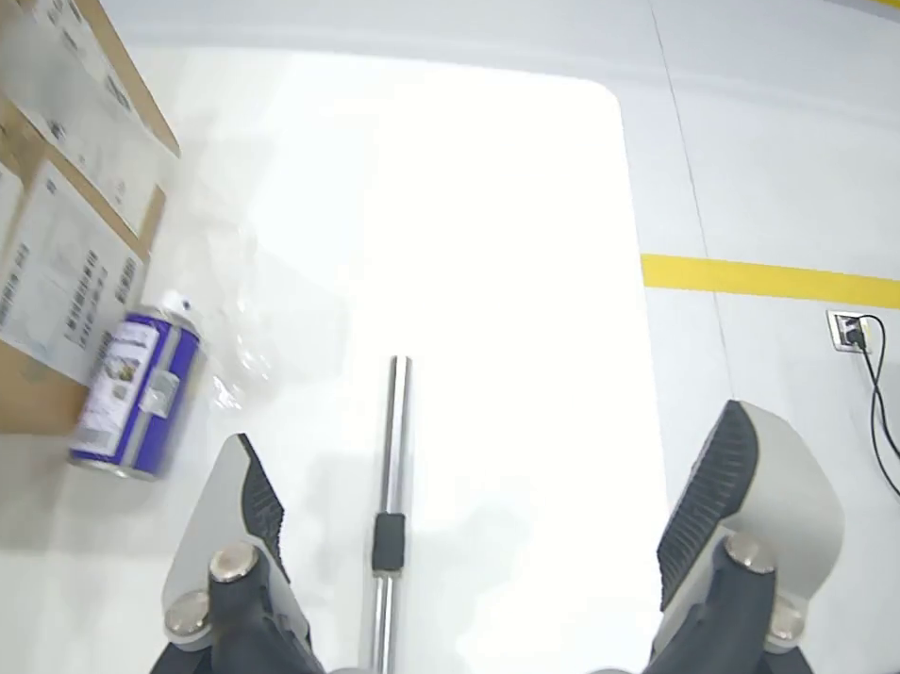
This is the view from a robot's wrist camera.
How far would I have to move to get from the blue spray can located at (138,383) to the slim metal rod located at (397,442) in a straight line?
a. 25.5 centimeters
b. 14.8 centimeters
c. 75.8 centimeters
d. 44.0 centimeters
b
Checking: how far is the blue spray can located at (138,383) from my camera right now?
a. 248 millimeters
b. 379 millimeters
a
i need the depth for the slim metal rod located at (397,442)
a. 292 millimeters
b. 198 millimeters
a
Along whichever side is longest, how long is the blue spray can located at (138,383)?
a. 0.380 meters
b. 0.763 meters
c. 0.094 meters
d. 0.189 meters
c
